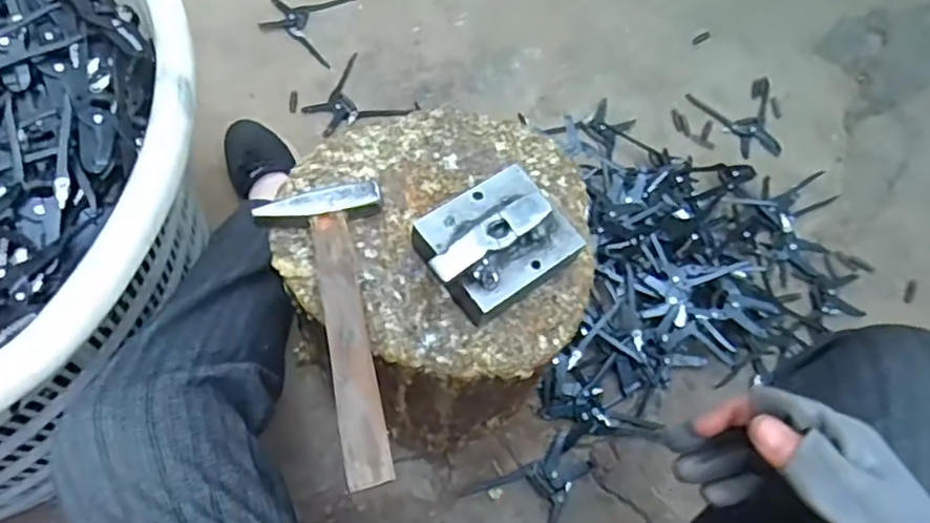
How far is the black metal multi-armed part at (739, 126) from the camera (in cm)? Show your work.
Edges: (686, 98), (776, 98)
Actual size across the line of sight: about 12.9 cm
Size in the image = 776 - 686 = 90 px
Focal length: about 650 px
Distance from the camera = focal length * actual size / size in the image = 650 * 12.9 / 90 = 93.2 cm
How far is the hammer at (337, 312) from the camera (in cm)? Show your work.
Edges: (294, 195), (393, 480)
Actual size across the line of sight: about 20.4 cm
Size in the image = sqrt((393 - 294)^2 + (480 - 195)^2) = 302 px
Distance from the camera = focal length * actual size / size in the image = 650 * 20.4 / 302 = 43.9 cm
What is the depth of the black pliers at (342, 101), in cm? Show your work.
Edges: (357, 53), (301, 112)
Actual size across the line of sight: about 11.4 cm
Size in the image = sqrt((357 - 301)^2 + (112 - 53)^2) = 81 px
Distance from the camera = focal length * actual size / size in the image = 650 * 11.4 / 81 = 91.5 cm
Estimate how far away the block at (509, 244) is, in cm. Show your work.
Edges: (436, 278), (549, 199)
Actual size across the line of sight: about 9.7 cm
Size in the image = sqrt((549 - 436)^2 + (278 - 199)^2) = 138 px
Distance from the camera = focal length * actual size / size in the image = 650 * 9.7 / 138 = 45.7 cm
